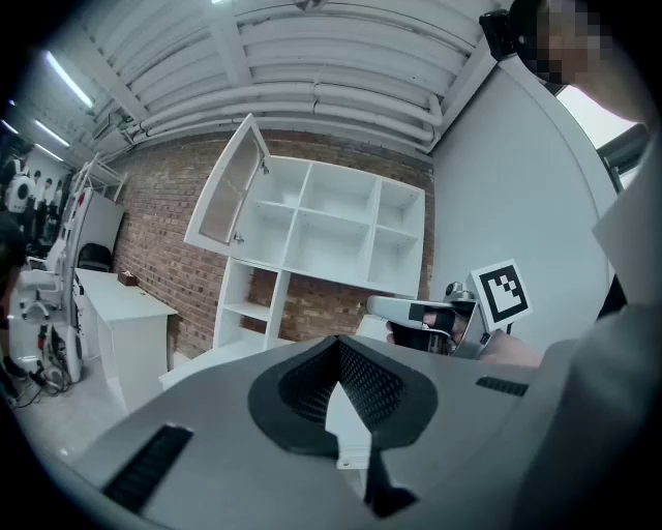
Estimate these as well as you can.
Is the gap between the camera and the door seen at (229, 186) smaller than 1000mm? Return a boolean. True
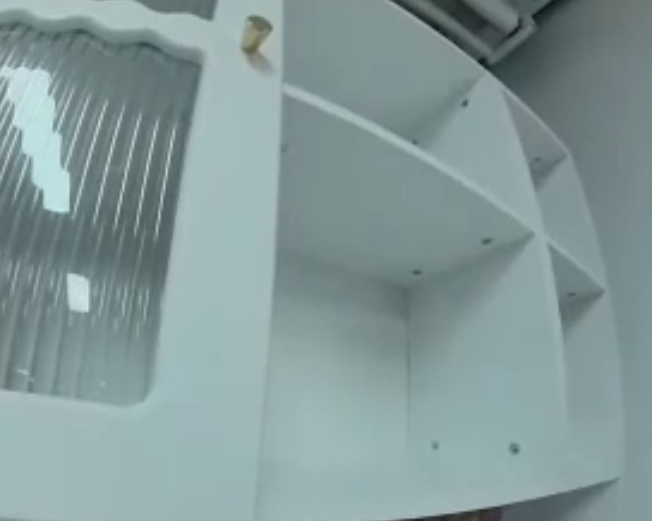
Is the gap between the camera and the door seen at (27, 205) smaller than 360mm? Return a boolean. True
